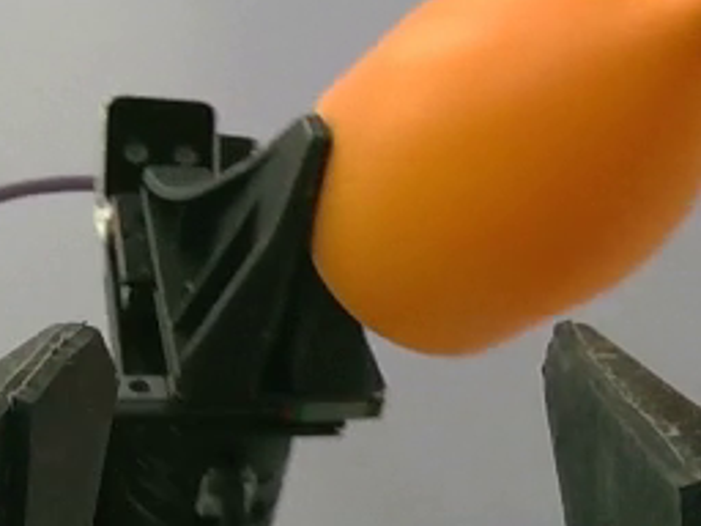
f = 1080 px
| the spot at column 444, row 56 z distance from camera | 22 centimeters |
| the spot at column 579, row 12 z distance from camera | 20 centimeters |
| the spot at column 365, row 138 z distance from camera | 24 centimeters |
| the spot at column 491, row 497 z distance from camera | 76 centimeters |
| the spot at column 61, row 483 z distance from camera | 13 centimeters |
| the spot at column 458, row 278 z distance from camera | 23 centimeters |
